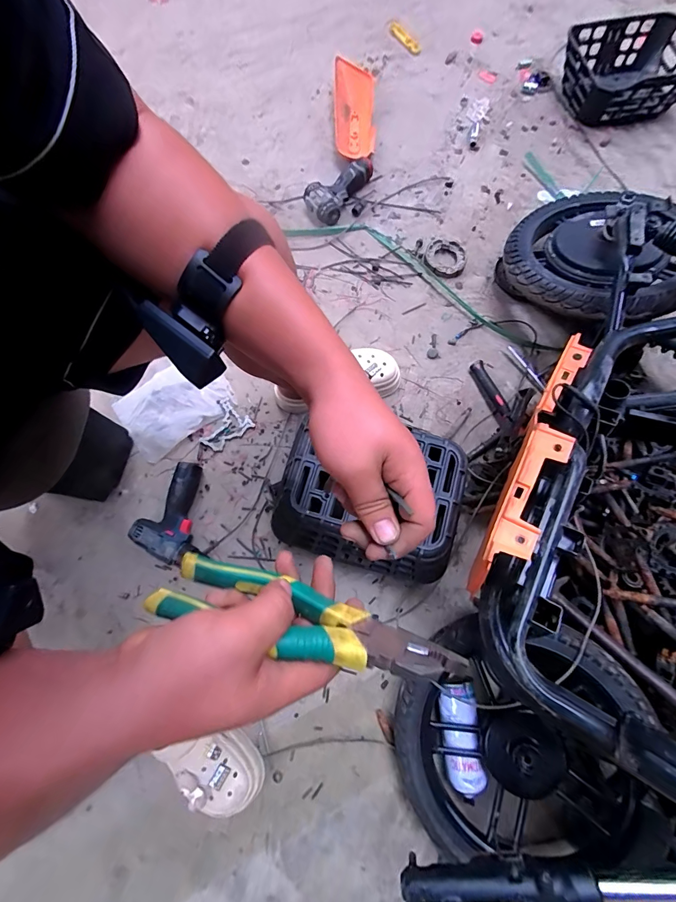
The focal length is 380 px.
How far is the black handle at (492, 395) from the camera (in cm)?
85.5
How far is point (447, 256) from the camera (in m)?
0.952
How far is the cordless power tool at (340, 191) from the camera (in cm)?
100.0
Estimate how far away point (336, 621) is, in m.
0.228
